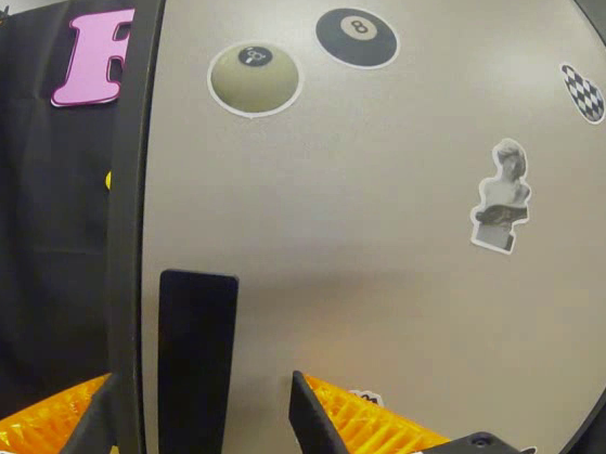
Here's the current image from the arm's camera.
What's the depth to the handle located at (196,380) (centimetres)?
15.4
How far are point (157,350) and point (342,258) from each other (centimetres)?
10.5
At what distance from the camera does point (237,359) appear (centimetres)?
15.6
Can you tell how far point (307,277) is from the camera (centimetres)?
15.8
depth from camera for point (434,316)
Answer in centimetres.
16.3
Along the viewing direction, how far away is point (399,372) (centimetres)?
16.1
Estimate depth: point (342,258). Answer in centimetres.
16.0
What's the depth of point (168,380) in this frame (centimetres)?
15.3
